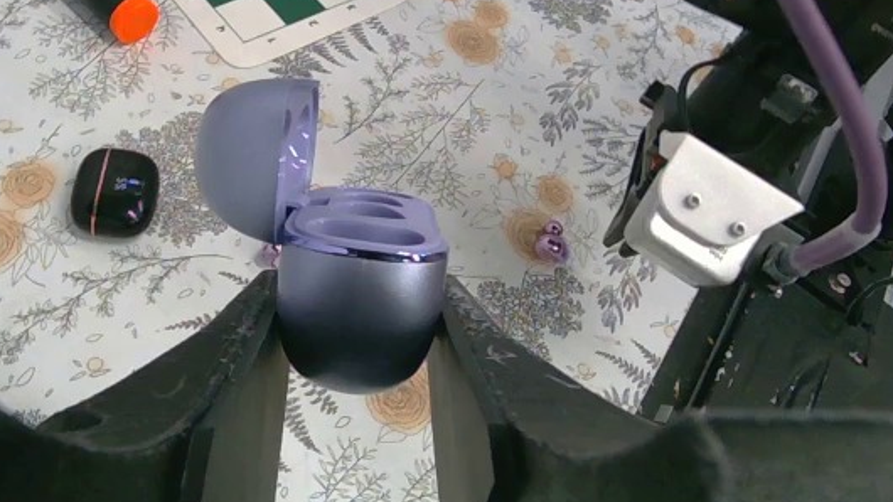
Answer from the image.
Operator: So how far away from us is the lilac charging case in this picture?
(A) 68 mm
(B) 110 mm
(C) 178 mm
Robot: (B) 110 mm
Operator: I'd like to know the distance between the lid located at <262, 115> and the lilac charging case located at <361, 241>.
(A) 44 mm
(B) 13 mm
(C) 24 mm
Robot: (C) 24 mm
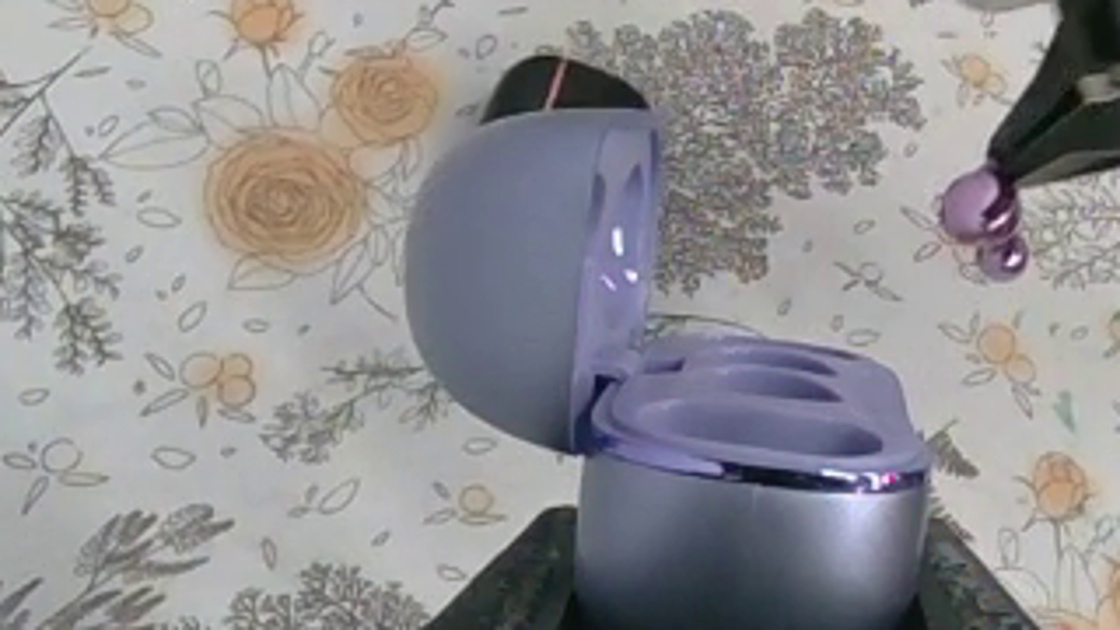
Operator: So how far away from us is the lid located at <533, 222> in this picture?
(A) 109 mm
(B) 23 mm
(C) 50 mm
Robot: (A) 109 mm
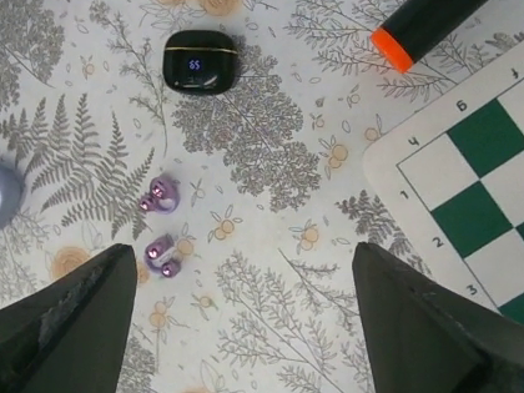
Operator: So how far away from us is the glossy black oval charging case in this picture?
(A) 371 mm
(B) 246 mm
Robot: (A) 371 mm
